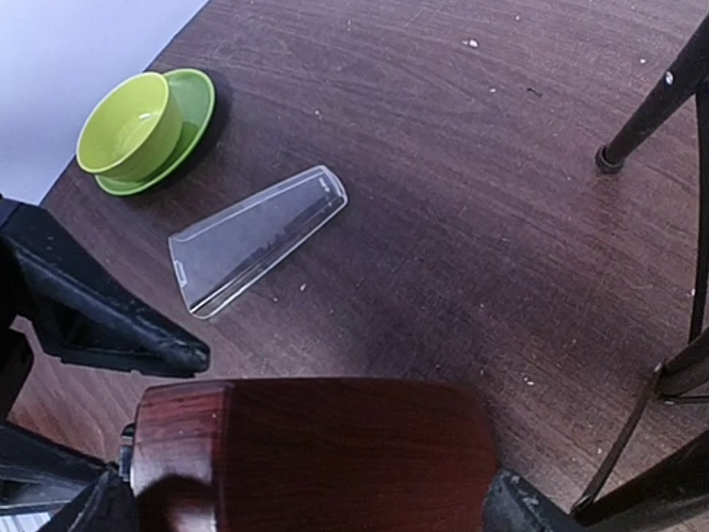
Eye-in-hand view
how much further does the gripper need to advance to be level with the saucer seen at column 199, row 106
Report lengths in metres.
0.398 metres
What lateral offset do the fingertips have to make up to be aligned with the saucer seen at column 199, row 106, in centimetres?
9.7 centimetres to the left
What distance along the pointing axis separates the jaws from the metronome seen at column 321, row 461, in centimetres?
1.8 centimetres
